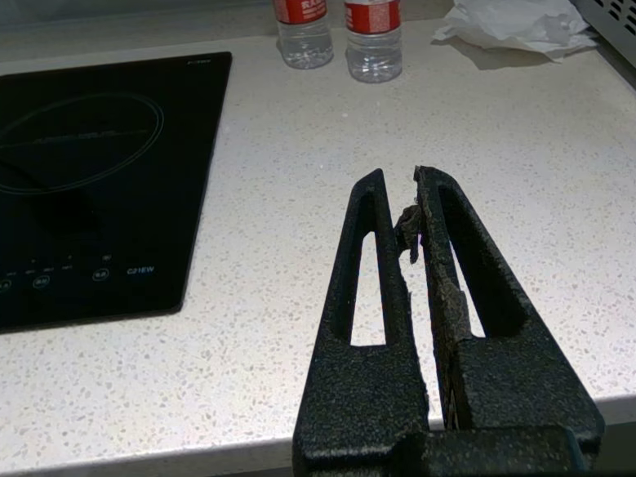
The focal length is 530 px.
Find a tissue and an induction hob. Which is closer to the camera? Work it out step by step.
Tissue: at (510, 12), depth ≈ 68.9 cm
Induction hob: at (38, 233), depth ≈ 46.5 cm
Compare the depths: 46.5 < 68.9
Closer to the camera: induction hob
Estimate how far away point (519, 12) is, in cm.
68.5
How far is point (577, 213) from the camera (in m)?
0.45
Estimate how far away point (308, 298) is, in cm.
40.1
